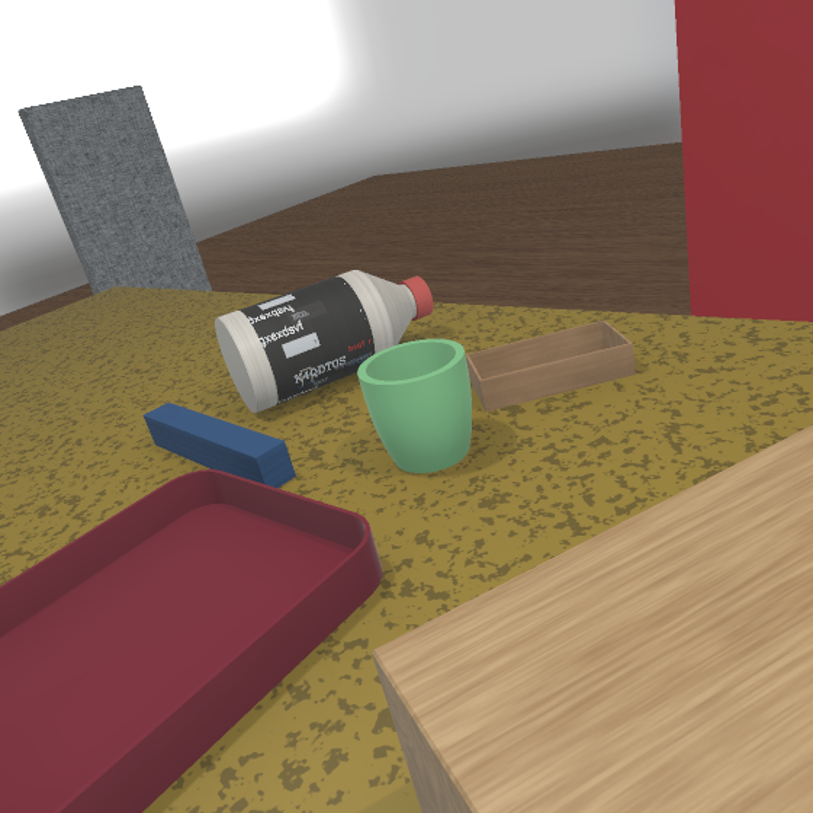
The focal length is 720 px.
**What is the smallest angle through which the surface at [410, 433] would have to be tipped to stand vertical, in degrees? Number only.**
7

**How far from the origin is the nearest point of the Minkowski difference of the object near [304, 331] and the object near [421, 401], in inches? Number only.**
4

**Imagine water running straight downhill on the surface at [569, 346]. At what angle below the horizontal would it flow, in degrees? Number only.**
90

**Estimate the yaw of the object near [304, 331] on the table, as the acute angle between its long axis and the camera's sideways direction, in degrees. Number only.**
29

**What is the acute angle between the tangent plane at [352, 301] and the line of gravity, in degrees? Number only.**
41

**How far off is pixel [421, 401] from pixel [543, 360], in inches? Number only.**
6

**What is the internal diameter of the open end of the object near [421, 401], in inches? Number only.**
2

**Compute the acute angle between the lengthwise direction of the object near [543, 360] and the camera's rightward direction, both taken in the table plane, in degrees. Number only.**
6

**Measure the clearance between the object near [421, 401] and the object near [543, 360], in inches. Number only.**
1

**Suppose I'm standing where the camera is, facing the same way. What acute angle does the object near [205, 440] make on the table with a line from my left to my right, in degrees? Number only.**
44

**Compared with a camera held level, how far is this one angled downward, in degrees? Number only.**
25

